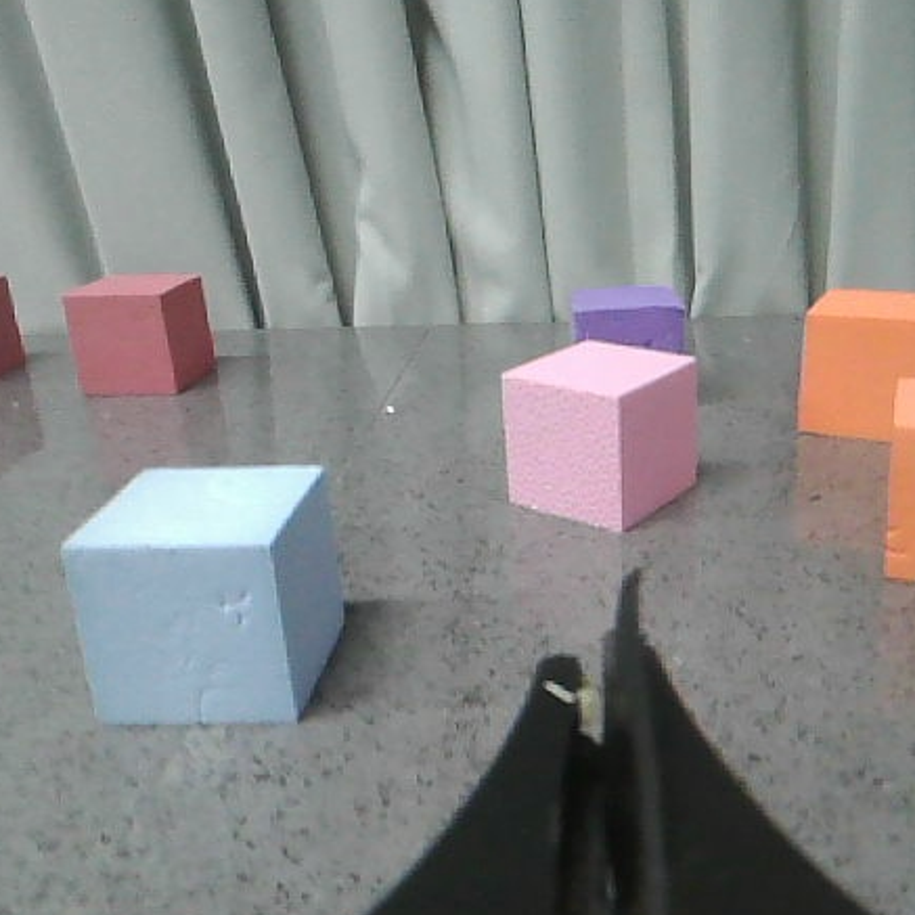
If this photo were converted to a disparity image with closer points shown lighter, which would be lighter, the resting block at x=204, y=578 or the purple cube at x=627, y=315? the resting block
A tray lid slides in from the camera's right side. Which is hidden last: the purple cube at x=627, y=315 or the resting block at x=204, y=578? the resting block
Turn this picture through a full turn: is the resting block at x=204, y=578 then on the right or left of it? left
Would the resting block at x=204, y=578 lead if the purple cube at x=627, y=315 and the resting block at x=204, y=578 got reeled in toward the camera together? yes
